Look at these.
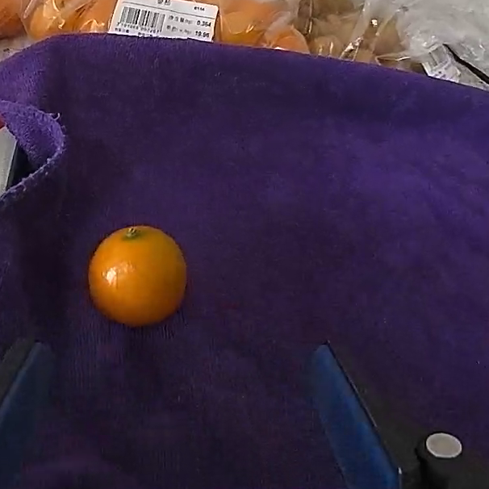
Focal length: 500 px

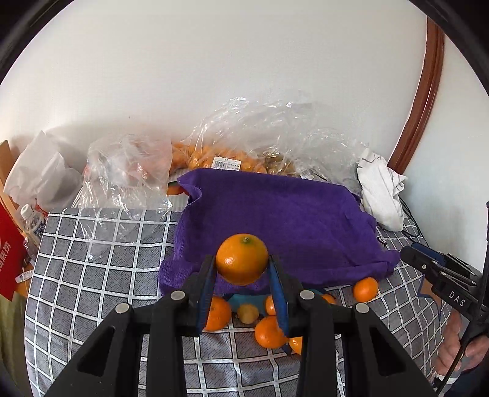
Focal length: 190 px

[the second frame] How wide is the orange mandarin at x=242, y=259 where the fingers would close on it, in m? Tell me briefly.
Approximately 0.030 metres.

